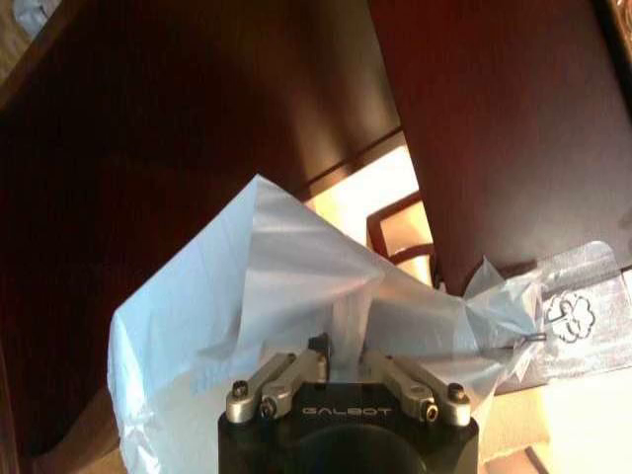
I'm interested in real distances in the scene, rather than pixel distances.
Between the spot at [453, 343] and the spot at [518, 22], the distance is 16.7 cm.
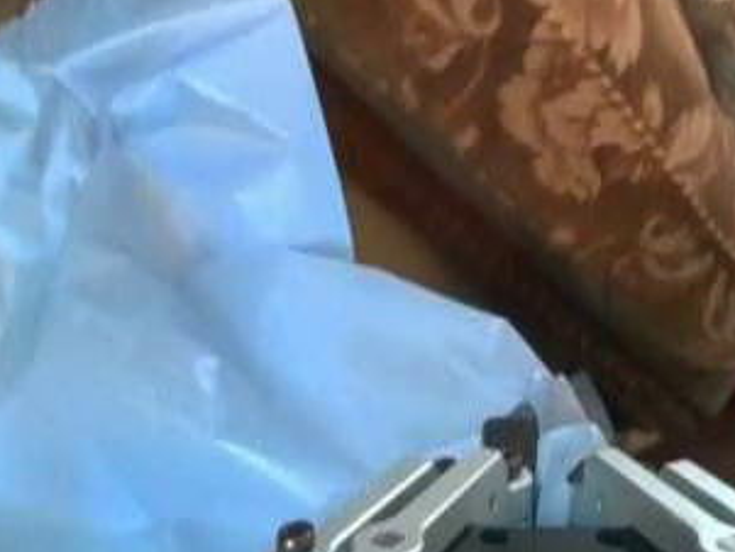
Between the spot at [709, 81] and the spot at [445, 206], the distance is 41.4 cm.
